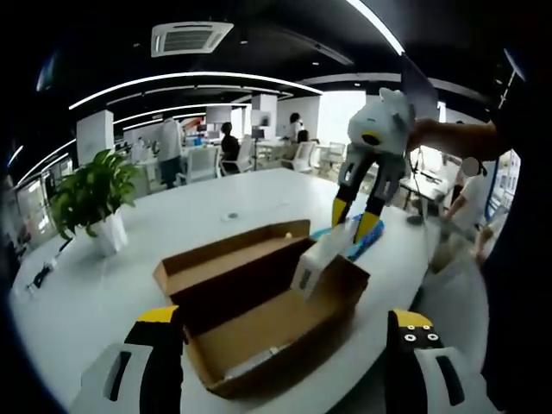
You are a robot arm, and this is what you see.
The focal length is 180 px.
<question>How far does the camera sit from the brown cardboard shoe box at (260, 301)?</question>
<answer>About 32.9 cm.</answer>
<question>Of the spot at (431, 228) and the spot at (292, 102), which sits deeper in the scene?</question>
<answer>The spot at (292, 102).</answer>
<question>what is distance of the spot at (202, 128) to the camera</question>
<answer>About 565.8 cm.</answer>
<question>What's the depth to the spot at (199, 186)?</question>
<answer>About 94.9 cm.</answer>
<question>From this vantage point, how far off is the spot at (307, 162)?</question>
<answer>About 299.0 cm.</answer>
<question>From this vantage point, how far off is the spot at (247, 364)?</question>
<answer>About 19.3 cm.</answer>
